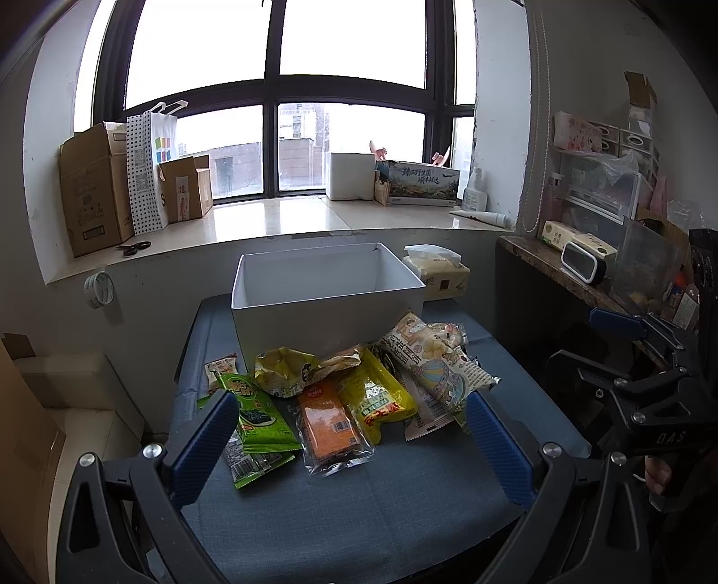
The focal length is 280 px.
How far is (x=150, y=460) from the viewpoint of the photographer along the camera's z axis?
57 mm

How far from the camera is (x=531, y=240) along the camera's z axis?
29.73 inches

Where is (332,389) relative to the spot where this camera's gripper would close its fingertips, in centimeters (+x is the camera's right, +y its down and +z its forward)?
(-2.9, 7.2, 23.9)

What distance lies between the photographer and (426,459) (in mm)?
297

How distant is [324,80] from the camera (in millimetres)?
808

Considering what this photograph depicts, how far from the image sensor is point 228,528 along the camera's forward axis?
0.668ft

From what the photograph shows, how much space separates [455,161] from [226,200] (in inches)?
39.16

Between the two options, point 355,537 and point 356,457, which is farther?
point 356,457

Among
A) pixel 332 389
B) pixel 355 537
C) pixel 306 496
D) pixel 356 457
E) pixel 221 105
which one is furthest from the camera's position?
pixel 221 105

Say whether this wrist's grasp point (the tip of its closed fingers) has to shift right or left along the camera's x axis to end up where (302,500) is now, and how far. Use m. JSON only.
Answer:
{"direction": "left", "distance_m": 0.056}

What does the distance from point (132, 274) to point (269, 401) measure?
499 millimetres

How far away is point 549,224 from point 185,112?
1.388 m

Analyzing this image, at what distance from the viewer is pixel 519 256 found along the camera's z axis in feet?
2.228

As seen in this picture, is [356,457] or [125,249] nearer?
[356,457]

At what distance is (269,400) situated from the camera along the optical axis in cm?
35.0

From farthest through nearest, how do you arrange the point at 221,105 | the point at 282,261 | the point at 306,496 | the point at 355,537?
the point at 221,105, the point at 282,261, the point at 306,496, the point at 355,537

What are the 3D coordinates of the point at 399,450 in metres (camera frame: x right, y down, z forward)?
(0.057, 0.172, 0.308)

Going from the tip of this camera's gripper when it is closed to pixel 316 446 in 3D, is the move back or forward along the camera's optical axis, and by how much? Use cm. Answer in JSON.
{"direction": "forward", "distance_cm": 16.6}

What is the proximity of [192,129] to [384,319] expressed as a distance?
3.537 ft

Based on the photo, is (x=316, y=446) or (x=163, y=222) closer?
(x=316, y=446)

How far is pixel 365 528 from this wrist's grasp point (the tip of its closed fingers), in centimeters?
21.3

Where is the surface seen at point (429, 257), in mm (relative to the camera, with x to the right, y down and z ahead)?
(172, -123, 602)

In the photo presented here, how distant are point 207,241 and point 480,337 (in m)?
0.634

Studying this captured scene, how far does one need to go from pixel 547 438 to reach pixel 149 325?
88.5cm

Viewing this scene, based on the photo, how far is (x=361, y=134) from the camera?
1.017 meters

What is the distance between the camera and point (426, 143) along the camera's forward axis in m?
1.081

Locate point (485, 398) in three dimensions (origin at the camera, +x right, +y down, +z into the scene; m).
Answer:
(0.053, 0.035, 0.098)
